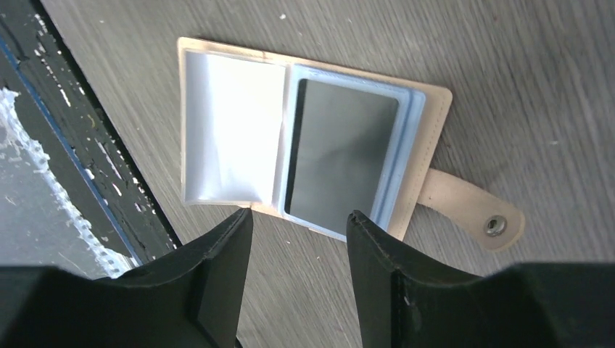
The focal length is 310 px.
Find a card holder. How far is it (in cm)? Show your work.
Location: (278, 110)
Opposite edges: (330, 236), (363, 72)
Apparent size = √((363 - 330)² + (236 - 72)²) = 167 px
Real size ≈ 9.7 cm
Depth = focal length · real size / apparent size = 310 · 9.7 / 167 = 18.0 cm
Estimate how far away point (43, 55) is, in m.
0.25
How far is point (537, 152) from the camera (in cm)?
14.4
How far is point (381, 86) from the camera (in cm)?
15.0
